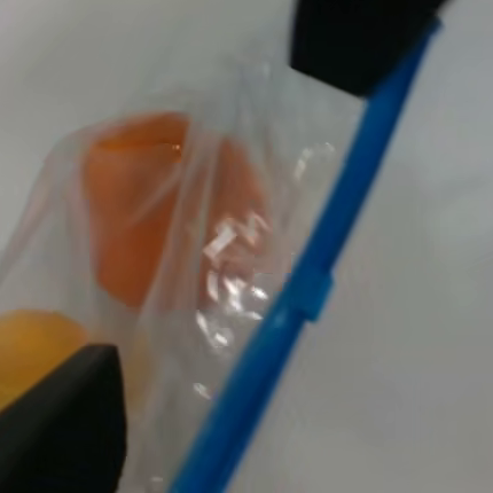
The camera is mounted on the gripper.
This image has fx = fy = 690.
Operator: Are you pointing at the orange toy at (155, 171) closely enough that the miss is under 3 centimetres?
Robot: no
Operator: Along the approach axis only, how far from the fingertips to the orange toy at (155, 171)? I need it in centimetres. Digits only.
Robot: 18.2
